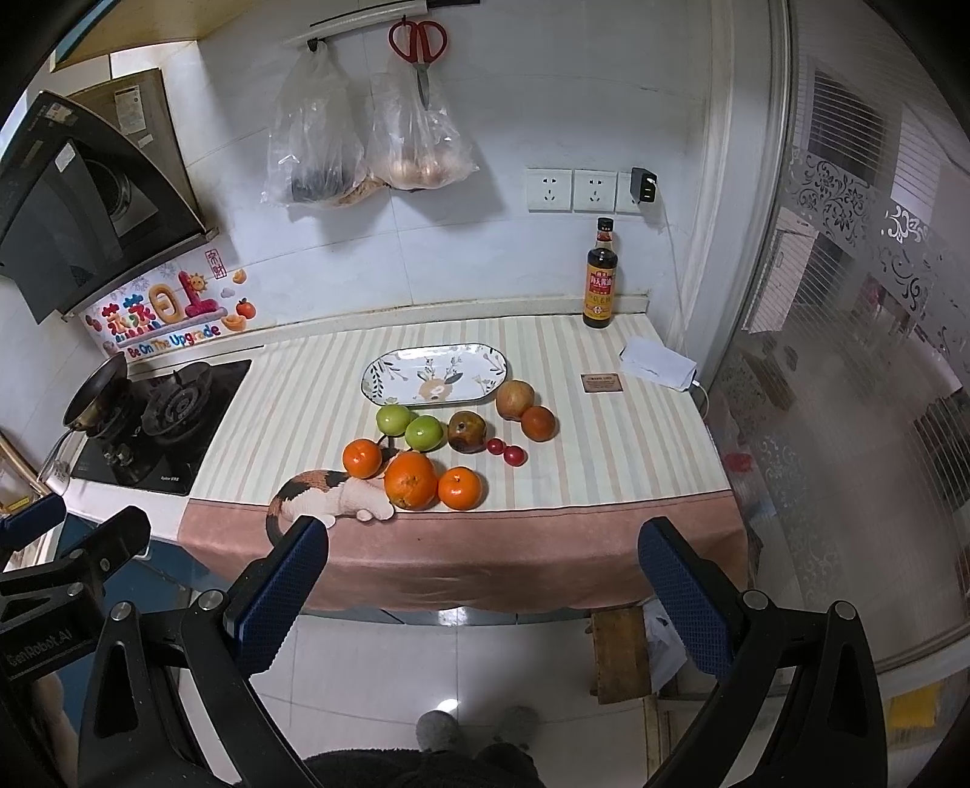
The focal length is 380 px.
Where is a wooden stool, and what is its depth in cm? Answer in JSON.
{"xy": [621, 651], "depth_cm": 83.3}
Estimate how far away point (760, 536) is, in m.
0.56
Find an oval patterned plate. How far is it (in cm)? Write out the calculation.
Pixel: (434, 374)
Edge pixels: (361, 382), (510, 371)
Apparent size = √((510 − 361)² + (382 − 371)²) = 149 px
Actual size ≈ 28.6 cm
Distance from the camera = focal length × actual size ÷ apparent size = 380 × 28.6 ÷ 149 = 72.9 cm
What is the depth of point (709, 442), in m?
0.57
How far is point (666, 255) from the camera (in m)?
0.72
